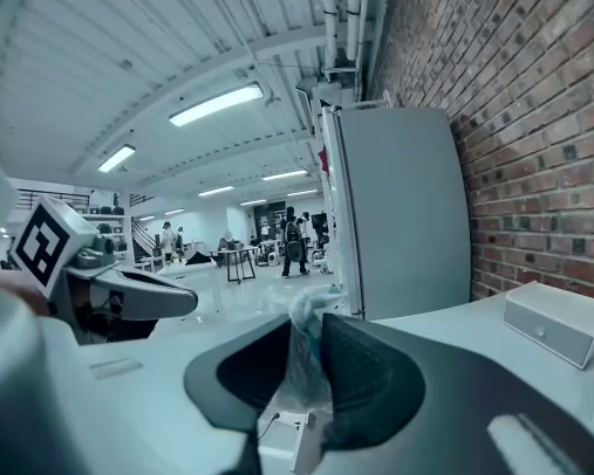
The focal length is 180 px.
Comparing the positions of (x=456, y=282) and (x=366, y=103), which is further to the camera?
(x=366, y=103)

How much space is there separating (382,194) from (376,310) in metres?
0.45

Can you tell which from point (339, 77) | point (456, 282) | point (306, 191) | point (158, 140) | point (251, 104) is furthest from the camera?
point (306, 191)

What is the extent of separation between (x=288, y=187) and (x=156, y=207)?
366.9 centimetres

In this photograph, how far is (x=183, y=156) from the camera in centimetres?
325.9

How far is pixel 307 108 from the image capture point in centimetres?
193.1

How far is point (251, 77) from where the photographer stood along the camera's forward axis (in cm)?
160.7

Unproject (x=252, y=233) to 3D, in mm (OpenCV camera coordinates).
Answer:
(-1048, -92, 4115)

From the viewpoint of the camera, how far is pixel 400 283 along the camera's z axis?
1.977 ft

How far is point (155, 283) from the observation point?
154 mm

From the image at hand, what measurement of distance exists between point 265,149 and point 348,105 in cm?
258.9

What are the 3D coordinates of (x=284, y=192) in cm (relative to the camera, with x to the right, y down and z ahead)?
(-29.8, -101.9, 392.2)

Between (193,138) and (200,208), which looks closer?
(193,138)

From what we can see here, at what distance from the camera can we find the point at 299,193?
3.91 metres

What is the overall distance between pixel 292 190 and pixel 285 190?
16.1 centimetres

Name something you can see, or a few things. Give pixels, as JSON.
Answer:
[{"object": "wad", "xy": [306, 366]}]

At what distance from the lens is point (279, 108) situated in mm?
2273

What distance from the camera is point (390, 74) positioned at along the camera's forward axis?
0.94 m
